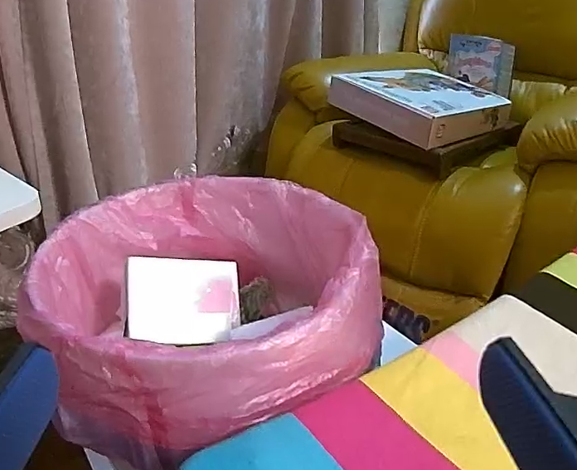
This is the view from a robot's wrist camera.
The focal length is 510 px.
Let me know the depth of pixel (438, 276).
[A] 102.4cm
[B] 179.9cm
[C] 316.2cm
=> [A] 102.4cm
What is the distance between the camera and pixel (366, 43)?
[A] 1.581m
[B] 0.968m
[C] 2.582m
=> [A] 1.581m
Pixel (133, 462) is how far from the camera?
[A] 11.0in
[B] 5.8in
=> [A] 11.0in
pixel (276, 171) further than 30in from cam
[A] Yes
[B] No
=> [A] Yes
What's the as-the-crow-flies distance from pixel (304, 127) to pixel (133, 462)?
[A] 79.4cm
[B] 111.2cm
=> [B] 111.2cm
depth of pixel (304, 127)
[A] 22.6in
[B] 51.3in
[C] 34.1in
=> [B] 51.3in
